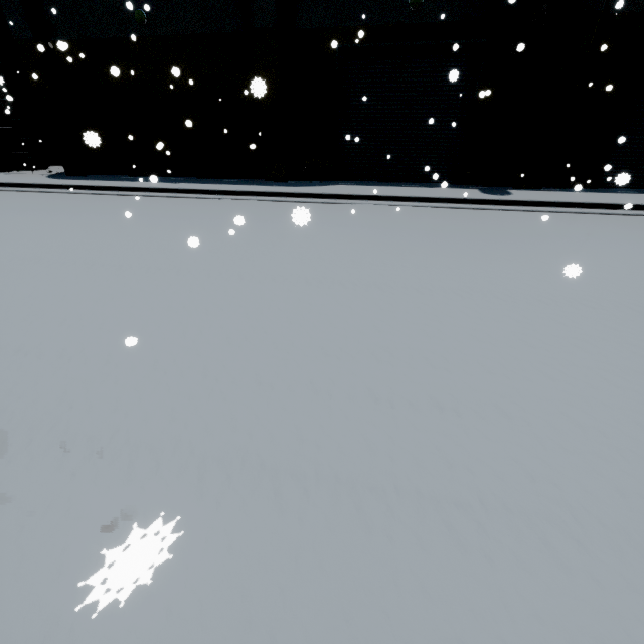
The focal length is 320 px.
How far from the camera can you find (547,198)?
10.5 m

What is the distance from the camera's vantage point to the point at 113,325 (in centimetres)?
456

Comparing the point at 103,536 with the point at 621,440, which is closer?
the point at 103,536

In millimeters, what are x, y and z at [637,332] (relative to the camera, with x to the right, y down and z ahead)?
(4317, 145, 4406)

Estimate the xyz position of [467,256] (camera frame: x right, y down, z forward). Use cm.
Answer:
(312, -141, 691)

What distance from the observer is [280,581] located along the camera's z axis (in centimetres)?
202

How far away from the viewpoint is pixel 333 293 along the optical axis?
5418 millimetres

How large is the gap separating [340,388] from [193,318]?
2555 millimetres

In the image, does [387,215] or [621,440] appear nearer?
[621,440]

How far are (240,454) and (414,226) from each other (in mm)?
7828

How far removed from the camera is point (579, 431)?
9.89 feet

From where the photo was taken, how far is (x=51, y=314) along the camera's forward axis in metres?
4.84

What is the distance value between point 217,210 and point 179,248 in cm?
361

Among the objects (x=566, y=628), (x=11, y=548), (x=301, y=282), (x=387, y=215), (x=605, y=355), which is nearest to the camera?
(x=566, y=628)

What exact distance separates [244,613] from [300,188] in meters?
12.5

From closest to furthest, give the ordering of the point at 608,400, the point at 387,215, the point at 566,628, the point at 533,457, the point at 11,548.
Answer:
the point at 566,628 → the point at 11,548 → the point at 533,457 → the point at 608,400 → the point at 387,215

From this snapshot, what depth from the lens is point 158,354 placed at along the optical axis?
13.1 ft

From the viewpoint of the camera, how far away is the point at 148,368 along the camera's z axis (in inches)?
149

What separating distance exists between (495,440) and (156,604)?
2.82 meters

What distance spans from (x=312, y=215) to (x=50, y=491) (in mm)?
8854

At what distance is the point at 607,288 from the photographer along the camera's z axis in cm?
557

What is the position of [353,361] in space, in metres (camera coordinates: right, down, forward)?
(0.38, 0.48, 3.89)

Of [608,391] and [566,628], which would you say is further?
[608,391]
